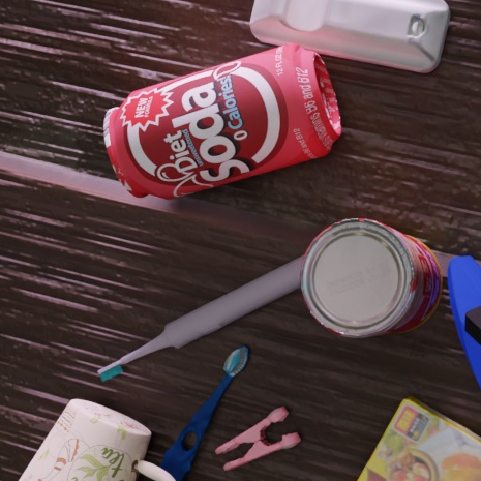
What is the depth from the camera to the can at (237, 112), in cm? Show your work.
Edge pixels: (107, 156), (335, 91)
Actual span across the view ≈ 15.5 cm
Span in the image = √((335 − 107)² + (156 − 91)²) = 237 px
Focal length ≈ 950 px
Distance = focal length × actual span / span in the image = 950 × 15.5 / 237 = 62.1 cm
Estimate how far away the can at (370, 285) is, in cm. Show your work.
Edge pixels: (300, 276), (442, 276)
Actual span across the view ≈ 8.6 cm
Span in the image = 442 − 300 = 142 px
Distance = focal length × actual span / span in the image = 950 × 8.6 / 142 = 57.5 cm
